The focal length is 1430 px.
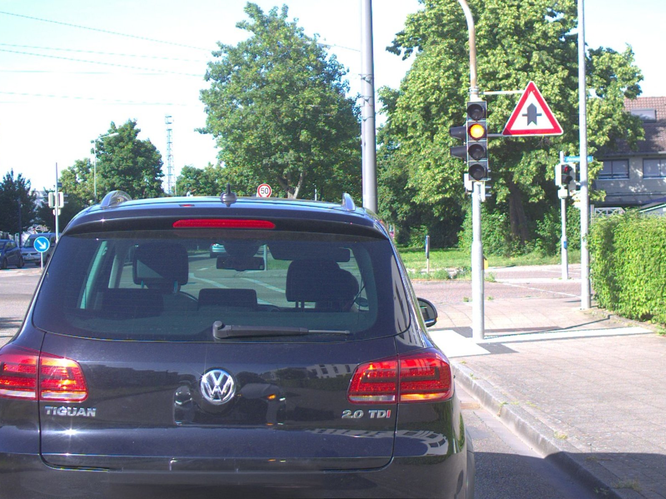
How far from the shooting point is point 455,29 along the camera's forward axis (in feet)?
165

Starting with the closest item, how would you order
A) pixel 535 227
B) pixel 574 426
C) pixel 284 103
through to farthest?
pixel 574 426
pixel 535 227
pixel 284 103

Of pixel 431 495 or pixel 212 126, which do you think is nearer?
pixel 431 495

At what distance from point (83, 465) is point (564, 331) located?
1631 cm

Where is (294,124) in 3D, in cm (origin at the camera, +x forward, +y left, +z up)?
(6731, 180, 587)

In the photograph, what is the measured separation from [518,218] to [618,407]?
156 feet

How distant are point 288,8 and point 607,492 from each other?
2481 inches

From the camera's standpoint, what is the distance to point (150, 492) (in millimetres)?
4782

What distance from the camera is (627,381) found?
13.5 m

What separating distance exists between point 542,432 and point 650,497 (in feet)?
8.69

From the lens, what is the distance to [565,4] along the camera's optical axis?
49408 millimetres

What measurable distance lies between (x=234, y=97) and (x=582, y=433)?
61086 mm

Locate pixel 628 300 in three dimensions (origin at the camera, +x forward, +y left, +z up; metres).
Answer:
(21.87, -4.52, -0.78)

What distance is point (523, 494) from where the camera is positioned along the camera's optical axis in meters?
8.60

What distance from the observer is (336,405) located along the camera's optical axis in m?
4.67

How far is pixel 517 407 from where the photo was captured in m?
11.8

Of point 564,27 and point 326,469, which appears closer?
point 326,469

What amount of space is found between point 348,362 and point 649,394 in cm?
837

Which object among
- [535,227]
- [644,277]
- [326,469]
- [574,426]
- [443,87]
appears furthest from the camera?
[535,227]

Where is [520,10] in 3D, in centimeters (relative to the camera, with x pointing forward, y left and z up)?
(4919, -644, 820)

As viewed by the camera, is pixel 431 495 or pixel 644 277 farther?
pixel 644 277

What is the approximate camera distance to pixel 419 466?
4812mm

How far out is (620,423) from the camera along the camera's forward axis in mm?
10724
